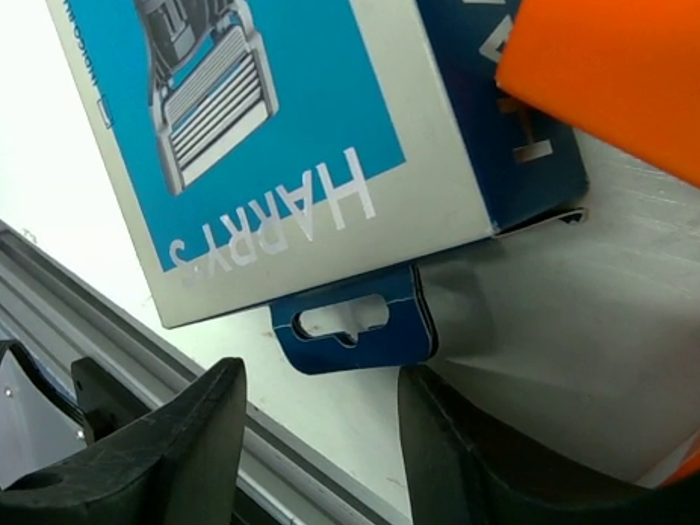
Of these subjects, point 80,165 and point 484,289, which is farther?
point 80,165

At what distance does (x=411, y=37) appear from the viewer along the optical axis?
8.8 cm

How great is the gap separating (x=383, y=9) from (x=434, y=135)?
0.020m

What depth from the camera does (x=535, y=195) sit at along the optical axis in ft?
0.310

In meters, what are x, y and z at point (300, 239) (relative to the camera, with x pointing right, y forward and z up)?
(-0.010, 0.117, 0.004)

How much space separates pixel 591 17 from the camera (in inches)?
3.09

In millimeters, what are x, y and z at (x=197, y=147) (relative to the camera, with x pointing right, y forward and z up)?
(-34, 133, 26)

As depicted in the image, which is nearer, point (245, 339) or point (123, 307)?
point (245, 339)

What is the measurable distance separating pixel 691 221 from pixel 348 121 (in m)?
0.057

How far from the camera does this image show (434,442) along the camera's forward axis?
0.095m

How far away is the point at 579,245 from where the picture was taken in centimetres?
11.1

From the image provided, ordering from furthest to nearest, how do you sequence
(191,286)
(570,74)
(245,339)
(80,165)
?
(80,165) → (245,339) → (191,286) → (570,74)

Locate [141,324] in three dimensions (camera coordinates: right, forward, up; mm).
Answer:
(-101, 282, -30)

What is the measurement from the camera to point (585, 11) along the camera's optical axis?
0.079m

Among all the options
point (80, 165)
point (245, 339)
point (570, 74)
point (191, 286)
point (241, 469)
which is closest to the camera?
point (570, 74)

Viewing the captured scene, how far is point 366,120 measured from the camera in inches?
3.84

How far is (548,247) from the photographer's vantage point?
0.380 ft

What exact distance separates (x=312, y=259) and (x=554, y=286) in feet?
0.155

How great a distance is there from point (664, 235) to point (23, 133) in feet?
1.008

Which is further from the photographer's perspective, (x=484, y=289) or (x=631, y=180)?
(x=484, y=289)

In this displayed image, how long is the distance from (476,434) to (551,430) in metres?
0.041

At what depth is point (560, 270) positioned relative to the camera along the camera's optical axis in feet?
0.378
